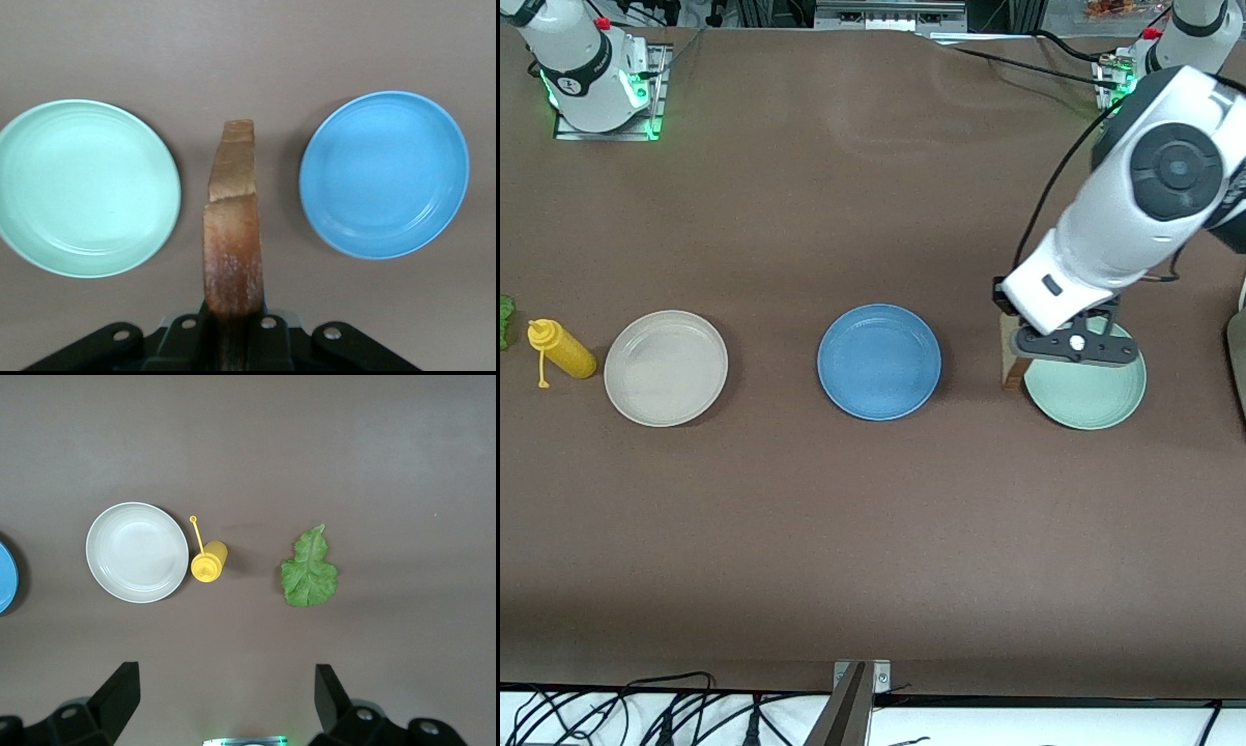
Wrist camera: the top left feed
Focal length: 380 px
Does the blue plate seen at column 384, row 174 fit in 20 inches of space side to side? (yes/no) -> yes
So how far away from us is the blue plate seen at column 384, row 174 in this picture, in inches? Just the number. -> 17.6
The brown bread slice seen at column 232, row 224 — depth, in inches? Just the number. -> 4.8
